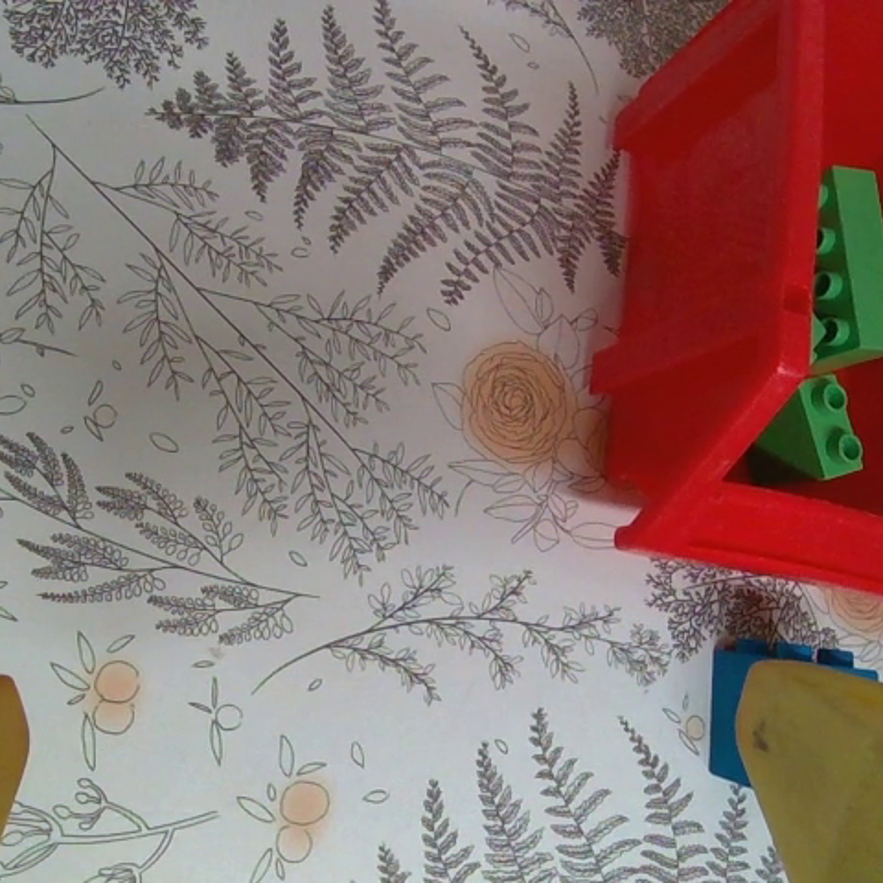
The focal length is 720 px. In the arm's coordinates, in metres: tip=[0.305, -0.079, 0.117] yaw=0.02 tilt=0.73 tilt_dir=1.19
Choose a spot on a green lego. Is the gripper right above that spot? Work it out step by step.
Green lego: pixel (858, 313)
Where the gripper would land: (250, 651)
Offset right in the image ≈ 0.187 m
Offset up in the image ≈ 0.100 m
Image right, in the arm's axes = (cos(yaw), sin(yaw)) = (cos(0.02), sin(0.02)) = (1.000, 0.020)
Image up, in the arm's axes = (-sin(yaw), cos(yaw)) = (-0.020, 1.000)
Move = offset right × image right + offset up × image up = 0.187 × (1.000, 0.020) + 0.100 × (-0.020, 1.000) = (0.185, 0.104) m
Goal = tip + move = (0.305, -0.079) + (0.185, 0.104) = (0.490, 0.025) m
Length of the move = √(0.185² + 0.104²) = 0.212 m
Lined up (within 0.02 m)? 0.212 ≥ 0.02, so no
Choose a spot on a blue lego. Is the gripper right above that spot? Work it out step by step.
Blue lego: pixel (731, 661)
Where the gripper would land: (250, 651)
Offset right in the image ≈ 0.151 m
Offset up in the image ≈ -0.009 m
Image right, in the arm's axes = (cos(yaw), sin(yaw)) = (cos(0.02), sin(0.02)) = (1.000, 0.020)
Image up, in the arm's axes = (-sin(yaw), cos(yaw)) = (-0.020, 1.000)
Move = offset right × image right + offset up × image up = 0.151 × (1.000, 0.020) + (-0.009) × (-0.020, 1.000) = (0.151, -0.006) m
Goal = tip + move = (0.305, -0.079) + (0.151, -0.006) = (0.456, -0.085) m
Length of the move = √(0.151² + (-0.006)²) = 0.151 m
Lined up (within 0.02 m)? 0.151 ≥ 0.02, so no
